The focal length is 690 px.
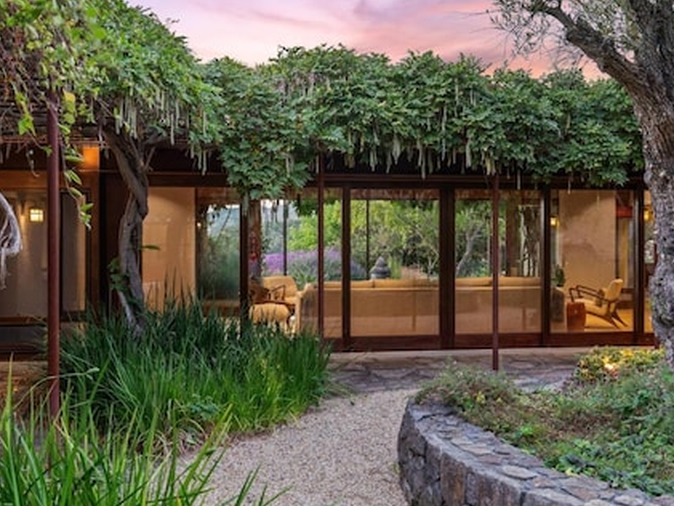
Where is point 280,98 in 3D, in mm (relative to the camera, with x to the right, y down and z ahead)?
(-538, -1500, 6722)

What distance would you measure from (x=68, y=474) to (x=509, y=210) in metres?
8.07

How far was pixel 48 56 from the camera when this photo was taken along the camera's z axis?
224 centimetres

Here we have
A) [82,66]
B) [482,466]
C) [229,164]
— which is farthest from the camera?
[229,164]

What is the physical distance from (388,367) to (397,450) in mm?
3361

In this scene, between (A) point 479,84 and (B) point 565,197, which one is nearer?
(A) point 479,84

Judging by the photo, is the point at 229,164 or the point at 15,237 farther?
the point at 229,164

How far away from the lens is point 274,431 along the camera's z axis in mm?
5309

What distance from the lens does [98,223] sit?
871 centimetres

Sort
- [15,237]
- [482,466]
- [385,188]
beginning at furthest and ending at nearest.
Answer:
[385,188]
[482,466]
[15,237]

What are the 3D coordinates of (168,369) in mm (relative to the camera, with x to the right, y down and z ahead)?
(-1257, 870, 5325)

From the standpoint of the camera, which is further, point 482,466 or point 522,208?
point 522,208

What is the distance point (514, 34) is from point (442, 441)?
3.01 m

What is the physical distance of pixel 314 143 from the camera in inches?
270

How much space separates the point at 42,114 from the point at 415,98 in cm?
361

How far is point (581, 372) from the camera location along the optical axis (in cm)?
583

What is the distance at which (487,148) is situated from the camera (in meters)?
6.95

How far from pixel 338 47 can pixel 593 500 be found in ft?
17.9

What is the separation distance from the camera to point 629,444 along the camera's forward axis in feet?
12.1

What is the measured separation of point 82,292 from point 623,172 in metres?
6.62

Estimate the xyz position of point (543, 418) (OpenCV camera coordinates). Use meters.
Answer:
(1.30, 1.04, 4.30)

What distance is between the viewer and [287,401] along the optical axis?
5.64 meters

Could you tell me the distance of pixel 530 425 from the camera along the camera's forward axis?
4022 millimetres
